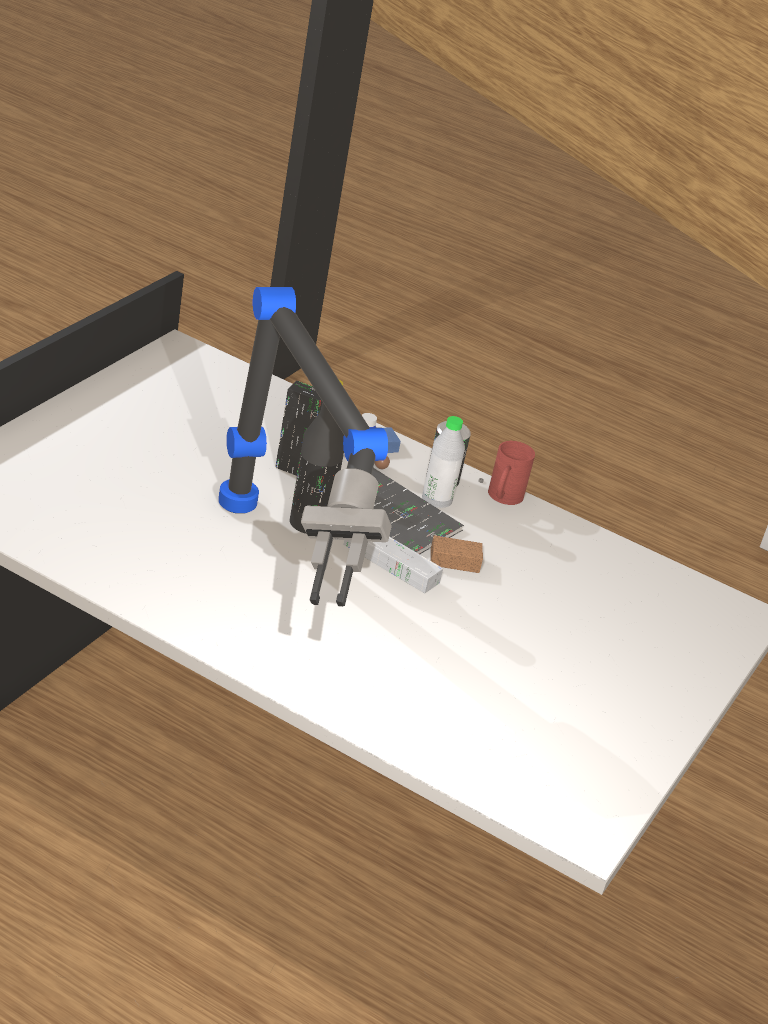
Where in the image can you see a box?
[456, 554]

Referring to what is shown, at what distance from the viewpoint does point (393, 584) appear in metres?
2.931

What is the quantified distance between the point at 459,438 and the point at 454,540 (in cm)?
20.2

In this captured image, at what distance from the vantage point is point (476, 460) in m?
4.744

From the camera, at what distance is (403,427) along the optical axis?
15.827 feet

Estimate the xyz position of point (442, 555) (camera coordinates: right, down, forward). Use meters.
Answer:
(0.105, 0.078, 2.981)

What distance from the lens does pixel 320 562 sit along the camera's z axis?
262.3 cm

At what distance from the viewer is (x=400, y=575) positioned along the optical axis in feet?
9.655

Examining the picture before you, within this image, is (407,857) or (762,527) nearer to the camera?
(407,857)

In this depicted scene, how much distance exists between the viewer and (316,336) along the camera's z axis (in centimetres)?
499.5

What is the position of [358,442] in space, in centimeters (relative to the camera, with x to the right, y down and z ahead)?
(-4.2, -11.4, 271.2)

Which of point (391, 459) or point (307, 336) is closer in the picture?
point (307, 336)

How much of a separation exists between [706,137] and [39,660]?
3.615 meters

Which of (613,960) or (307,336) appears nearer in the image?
(307,336)

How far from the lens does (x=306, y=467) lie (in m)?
2.939

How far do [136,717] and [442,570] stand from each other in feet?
3.329

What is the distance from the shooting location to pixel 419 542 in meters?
3.028

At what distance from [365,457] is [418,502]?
443 millimetres
